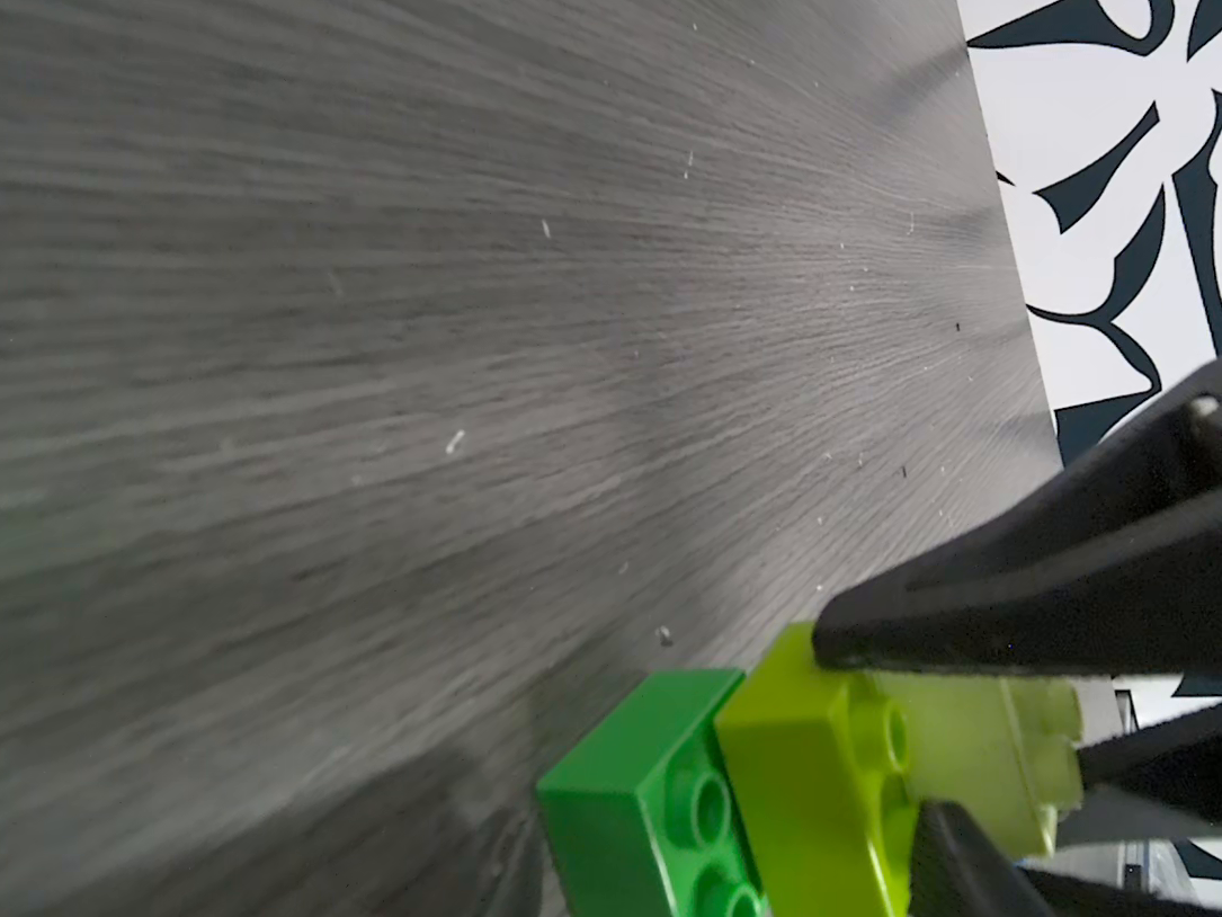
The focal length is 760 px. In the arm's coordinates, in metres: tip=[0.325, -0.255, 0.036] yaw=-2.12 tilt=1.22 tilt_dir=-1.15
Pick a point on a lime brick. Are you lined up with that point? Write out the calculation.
Lime brick: at (817, 815)
Where the gripper would land if it went straight down: (693, 847)
Gap right in the picture ≈ 0.010 m
Gap up in the picture ≈ 0.004 m
Picture right, in the arm's axes = (cos(yaw), sin(yaw)) = (cos(-2.12), sin(-2.12)) = (-0.522, -0.853)
Picture up, in the arm's axes = (-sin(yaw), cos(yaw)) = (0.853, -0.522)
Move = gap right * picture right + gap up * picture up = 0.010 * (-0.522, -0.853) + 0.004 * (0.853, -0.522) = (-0.002, -0.011) m
Target = tip + move = (0.325, -0.255) + (-0.002, -0.011) = (0.323, -0.266) m
Length of the move = sqrt((-0.002)^2 + (-0.011)^2) = 0.011 m
Lined up (within 0.02 m)? 0.011 < 0.02, so yes
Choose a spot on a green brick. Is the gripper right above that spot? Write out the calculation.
Green brick: at (641, 861)
Where the gripper would land if it went straight down: (693, 847)
Gap right in the picture ≈ -0.006 m
Gap up in the picture ≈ -0.001 m
Picture right, in the arm's axes = (cos(yaw), sin(yaw)) = (cos(-2.12), sin(-2.12)) = (-0.522, -0.853)
Picture up, in the arm's axes = (-sin(yaw), cos(yaw)) = (0.853, -0.522)
Move = gap right * picture right + gap up * picture up = -0.006 * (-0.522, -0.853) + (-0.001) * (0.853, -0.522) = (0.002, 0.006) m
Target = tip + move = (0.325, -0.255) + (0.002, 0.006) = (0.327, -0.249) m
Length of the move = sqrt(0.002^2 + 0.006^2) = 0.006 m
Lined up (within 0.02 m)? 0.006 < 0.02, so yes
